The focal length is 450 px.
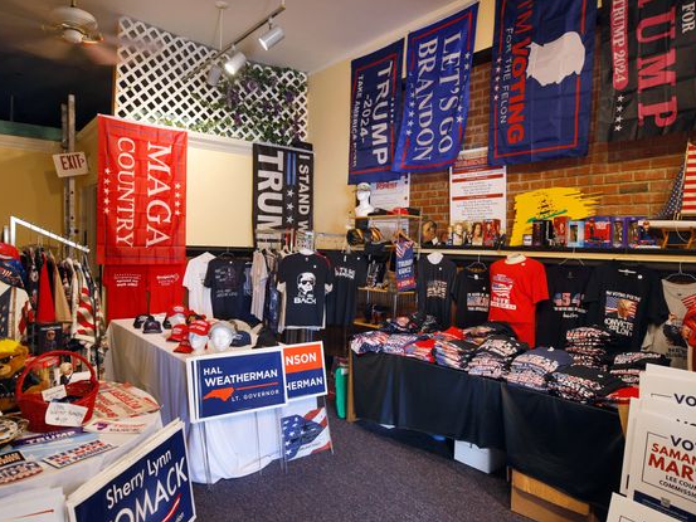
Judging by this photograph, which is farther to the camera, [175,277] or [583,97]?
[175,277]

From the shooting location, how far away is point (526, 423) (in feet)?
8.28

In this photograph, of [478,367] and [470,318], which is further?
[470,318]

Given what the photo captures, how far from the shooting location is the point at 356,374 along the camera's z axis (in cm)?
346

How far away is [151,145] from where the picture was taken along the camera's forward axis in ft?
13.2

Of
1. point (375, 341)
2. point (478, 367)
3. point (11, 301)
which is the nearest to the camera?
point (11, 301)

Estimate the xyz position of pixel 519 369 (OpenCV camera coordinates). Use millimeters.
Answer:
(960, 621, 2646)

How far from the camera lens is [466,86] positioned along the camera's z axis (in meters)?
3.75

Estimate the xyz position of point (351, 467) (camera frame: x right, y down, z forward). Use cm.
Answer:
(1, 131, 281)

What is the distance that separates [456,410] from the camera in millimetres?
2899

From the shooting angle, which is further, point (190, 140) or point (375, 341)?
point (190, 140)

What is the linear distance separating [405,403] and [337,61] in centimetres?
370

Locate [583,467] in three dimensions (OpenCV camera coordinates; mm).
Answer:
(1126, 1004, 2270)

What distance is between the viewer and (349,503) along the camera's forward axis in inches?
94.4

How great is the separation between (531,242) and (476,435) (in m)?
1.41

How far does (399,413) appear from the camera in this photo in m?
3.18

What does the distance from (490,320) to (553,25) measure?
2.08 m

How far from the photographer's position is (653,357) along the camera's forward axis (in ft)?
8.26

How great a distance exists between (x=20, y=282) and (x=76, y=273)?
771 millimetres

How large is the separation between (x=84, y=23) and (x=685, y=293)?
4091 mm

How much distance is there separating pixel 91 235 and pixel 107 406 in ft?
12.2

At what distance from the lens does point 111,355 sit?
359 centimetres

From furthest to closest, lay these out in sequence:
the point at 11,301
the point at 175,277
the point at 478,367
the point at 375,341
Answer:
the point at 175,277, the point at 375,341, the point at 478,367, the point at 11,301
